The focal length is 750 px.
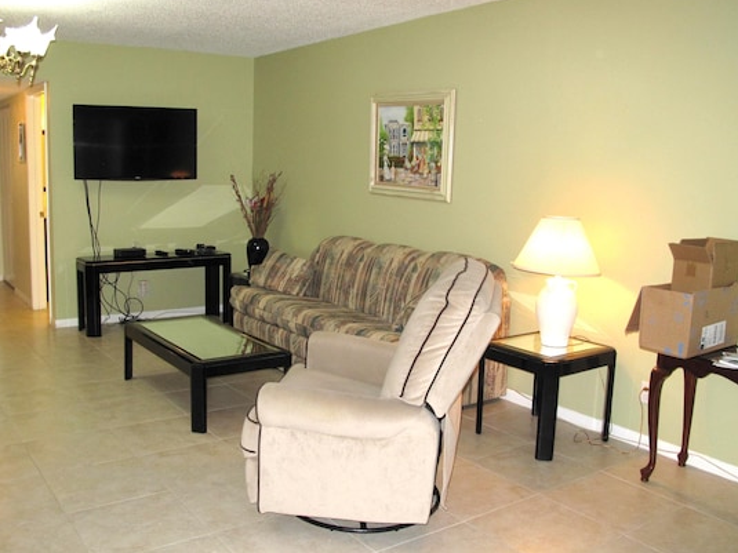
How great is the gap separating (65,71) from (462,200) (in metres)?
3.57

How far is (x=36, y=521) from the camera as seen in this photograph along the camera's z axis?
9.89 feet

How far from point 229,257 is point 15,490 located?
11.8 feet

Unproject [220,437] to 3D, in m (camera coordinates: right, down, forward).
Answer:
(-0.78, 0.85, 3.99)

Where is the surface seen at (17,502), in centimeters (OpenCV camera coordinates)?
(-147, 95, 318)

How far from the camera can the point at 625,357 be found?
4.02 metres

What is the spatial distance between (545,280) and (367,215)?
5.86ft

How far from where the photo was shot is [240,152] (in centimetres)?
709

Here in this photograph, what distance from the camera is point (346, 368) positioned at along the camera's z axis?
3.57m

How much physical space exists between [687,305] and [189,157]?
4643 millimetres

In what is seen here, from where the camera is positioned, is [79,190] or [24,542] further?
[79,190]

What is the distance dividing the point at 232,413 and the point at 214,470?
0.83 metres

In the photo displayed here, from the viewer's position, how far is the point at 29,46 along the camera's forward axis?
3.94 metres

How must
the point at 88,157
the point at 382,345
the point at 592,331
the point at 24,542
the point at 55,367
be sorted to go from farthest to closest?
the point at 88,157, the point at 55,367, the point at 592,331, the point at 382,345, the point at 24,542

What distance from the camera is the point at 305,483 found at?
2.89 meters

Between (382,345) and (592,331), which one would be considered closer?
(382,345)

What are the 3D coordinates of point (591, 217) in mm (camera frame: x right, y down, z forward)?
(1200, -321, 4075)

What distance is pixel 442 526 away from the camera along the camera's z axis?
3.08 m

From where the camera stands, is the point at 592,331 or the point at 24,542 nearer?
the point at 24,542

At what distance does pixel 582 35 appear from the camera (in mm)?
4016

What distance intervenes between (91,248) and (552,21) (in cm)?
429

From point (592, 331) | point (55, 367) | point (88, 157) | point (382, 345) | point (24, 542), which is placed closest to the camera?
point (24, 542)

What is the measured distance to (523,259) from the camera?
391 centimetres
